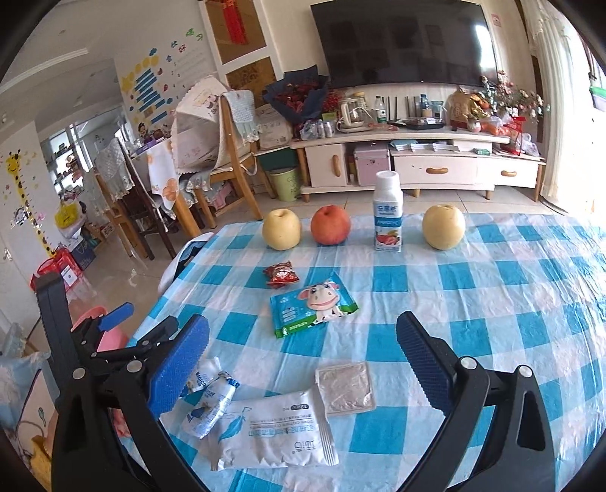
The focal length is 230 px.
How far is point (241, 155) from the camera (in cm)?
150.5
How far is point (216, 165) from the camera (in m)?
1.381
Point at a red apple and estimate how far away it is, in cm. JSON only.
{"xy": [331, 223], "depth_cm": 41.7}
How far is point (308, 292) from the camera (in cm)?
33.1
